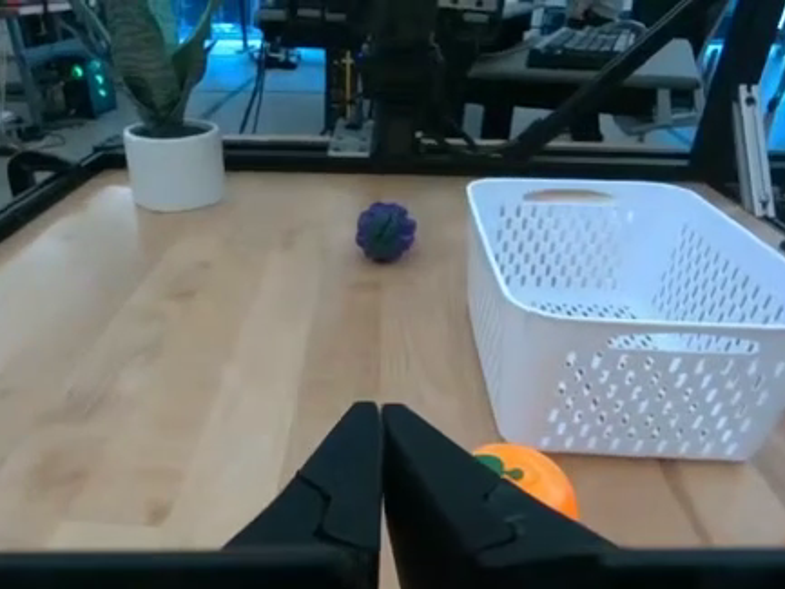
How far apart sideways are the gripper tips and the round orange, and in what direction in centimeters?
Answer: right 6.3cm
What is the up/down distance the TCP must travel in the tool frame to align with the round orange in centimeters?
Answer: down 7.4cm
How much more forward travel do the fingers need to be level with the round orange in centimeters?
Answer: approx. 10.7cm
